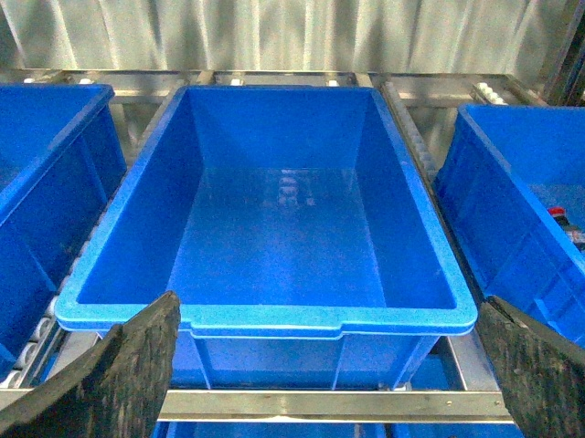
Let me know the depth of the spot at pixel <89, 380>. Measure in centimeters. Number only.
6.6
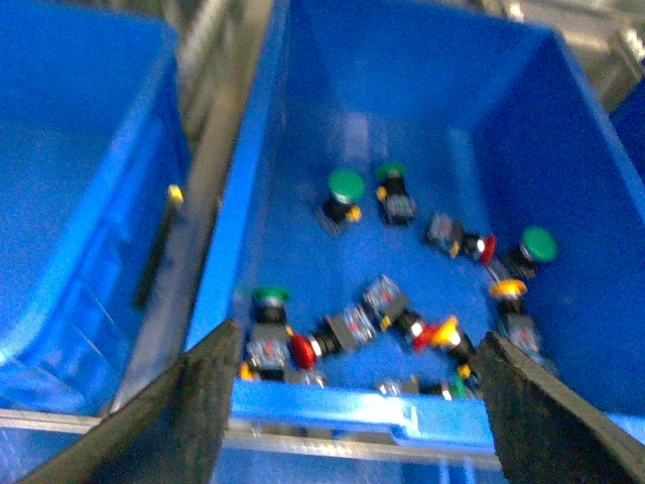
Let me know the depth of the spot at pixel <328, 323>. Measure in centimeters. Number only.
37.4
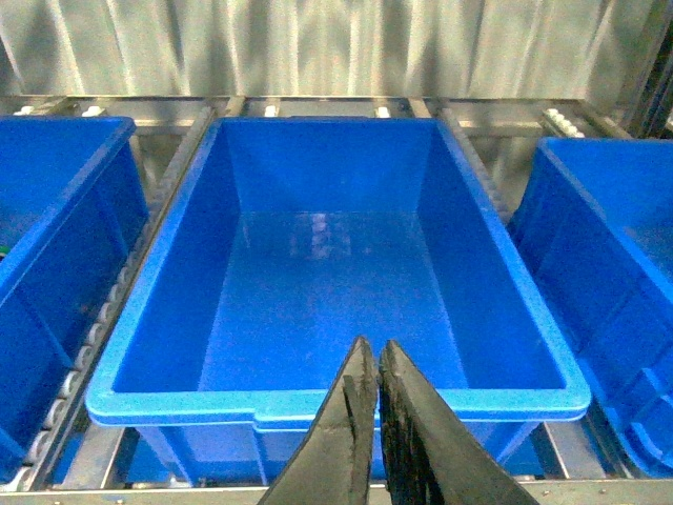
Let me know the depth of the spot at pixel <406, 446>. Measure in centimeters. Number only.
6.6
